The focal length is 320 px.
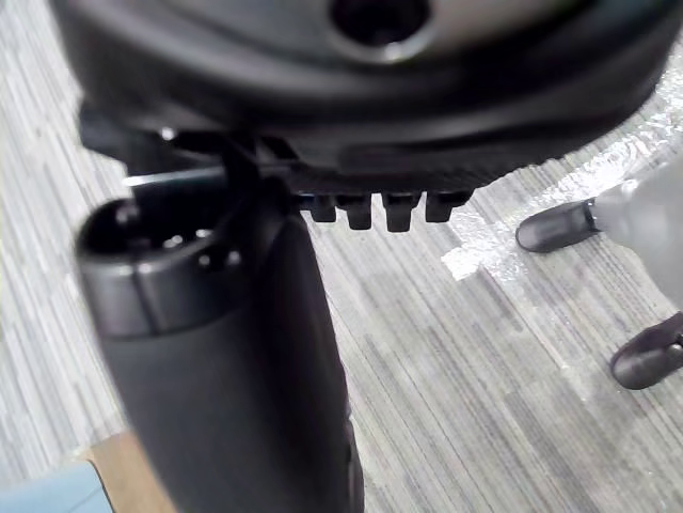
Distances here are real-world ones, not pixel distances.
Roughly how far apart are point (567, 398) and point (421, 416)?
0.837 ft

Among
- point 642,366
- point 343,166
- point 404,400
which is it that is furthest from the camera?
point 404,400

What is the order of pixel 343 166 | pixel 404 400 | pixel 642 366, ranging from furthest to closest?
pixel 404 400 > pixel 642 366 > pixel 343 166

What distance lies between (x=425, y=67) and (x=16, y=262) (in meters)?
1.705

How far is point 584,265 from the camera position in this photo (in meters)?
0.540

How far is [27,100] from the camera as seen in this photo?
1086mm

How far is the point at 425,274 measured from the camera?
62.4cm

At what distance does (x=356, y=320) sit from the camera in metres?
0.672

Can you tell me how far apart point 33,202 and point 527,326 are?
1.568 m

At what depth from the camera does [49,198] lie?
3.555ft

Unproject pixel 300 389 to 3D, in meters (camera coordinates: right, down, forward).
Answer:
(-0.008, 0.021, 0.054)

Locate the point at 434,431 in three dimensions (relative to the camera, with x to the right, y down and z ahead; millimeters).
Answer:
(166, 325, 623)

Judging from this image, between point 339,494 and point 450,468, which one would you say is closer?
point 339,494

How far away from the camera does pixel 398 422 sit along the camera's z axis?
0.646 metres

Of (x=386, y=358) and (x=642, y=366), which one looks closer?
(x=642, y=366)

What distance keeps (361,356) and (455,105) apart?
2.177ft

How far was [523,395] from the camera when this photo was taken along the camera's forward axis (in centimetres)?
57.4

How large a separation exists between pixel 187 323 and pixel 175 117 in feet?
0.092

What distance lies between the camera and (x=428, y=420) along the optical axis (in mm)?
626

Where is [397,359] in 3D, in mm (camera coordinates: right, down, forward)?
(98, 194, 644)

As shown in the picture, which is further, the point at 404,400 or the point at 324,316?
the point at 404,400

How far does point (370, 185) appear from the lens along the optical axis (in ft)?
0.220

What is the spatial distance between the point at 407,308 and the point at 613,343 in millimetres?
340
